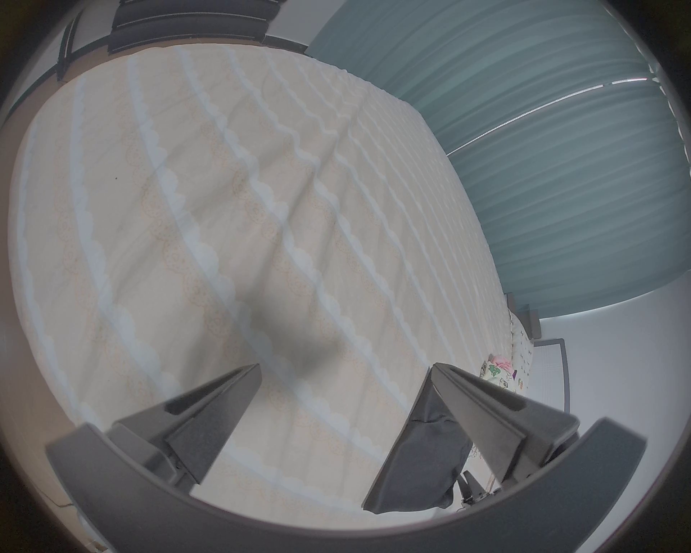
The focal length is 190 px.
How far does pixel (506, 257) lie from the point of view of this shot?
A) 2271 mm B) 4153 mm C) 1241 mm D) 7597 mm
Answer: C
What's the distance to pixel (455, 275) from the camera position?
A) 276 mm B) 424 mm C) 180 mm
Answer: B
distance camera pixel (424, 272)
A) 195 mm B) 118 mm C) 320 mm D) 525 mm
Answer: C
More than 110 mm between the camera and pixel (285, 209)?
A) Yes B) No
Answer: A
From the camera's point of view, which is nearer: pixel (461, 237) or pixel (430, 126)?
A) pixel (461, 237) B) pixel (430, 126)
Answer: A
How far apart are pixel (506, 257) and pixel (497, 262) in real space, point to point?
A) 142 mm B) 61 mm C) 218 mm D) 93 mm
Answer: D
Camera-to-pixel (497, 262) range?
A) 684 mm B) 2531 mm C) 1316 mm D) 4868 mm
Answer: C
